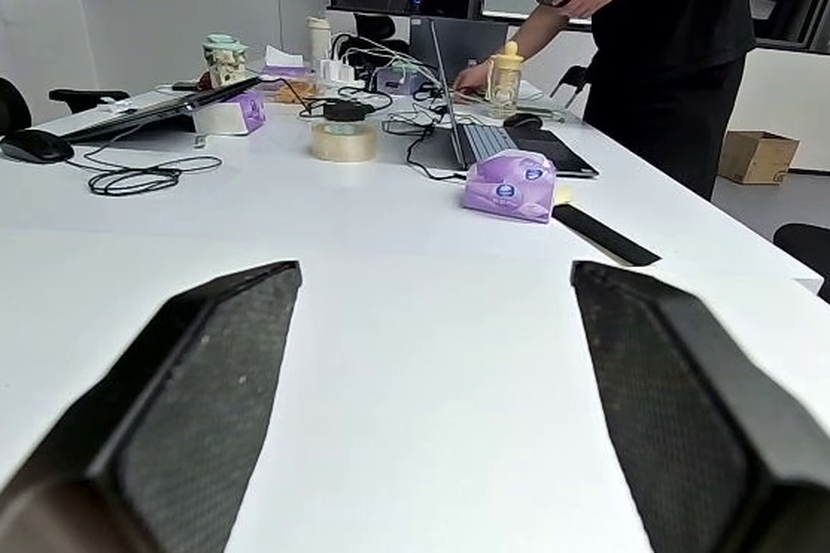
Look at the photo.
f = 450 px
Shifting the purple tissue pack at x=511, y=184 which way, left or right in the camera view, would widen the horizontal gap between it and the tape roll? Format: JSON
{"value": "right"}

If the two objects were actually the same size, which would look smaller in the image, the laptop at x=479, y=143 or the purple tissue pack? Format: JSON
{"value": "the laptop"}

If the picture were rotated 270 degrees clockwise, would the tape roll appear below or above the purple tissue pack? Format: JSON
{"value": "below"}

If a photographer sorted just the purple tissue pack and the laptop into near and far layers, would the purple tissue pack go in the foreground or the background? Format: JSON
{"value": "the foreground"}

